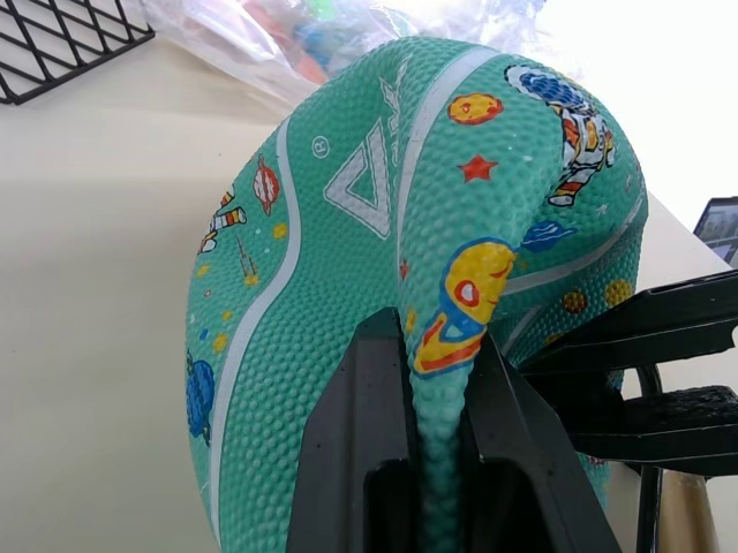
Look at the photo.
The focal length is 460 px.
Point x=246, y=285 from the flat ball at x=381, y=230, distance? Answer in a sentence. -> The flat ball at x=381, y=230 lies at a distance from point x=246, y=285 of about 4.3 cm.
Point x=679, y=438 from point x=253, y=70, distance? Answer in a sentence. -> Point x=253, y=70 lies at a distance from point x=679, y=438 of about 36.3 cm.
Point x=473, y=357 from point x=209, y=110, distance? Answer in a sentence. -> Point x=209, y=110 lies at a distance from point x=473, y=357 of about 32.2 cm.
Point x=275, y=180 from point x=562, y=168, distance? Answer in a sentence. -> Point x=562, y=168 lies at a distance from point x=275, y=180 of about 8.4 cm.
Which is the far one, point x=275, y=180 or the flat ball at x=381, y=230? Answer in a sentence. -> Checking point x=275, y=180 against the flat ball at x=381, y=230, the farther from the camera turns out to be point x=275, y=180.
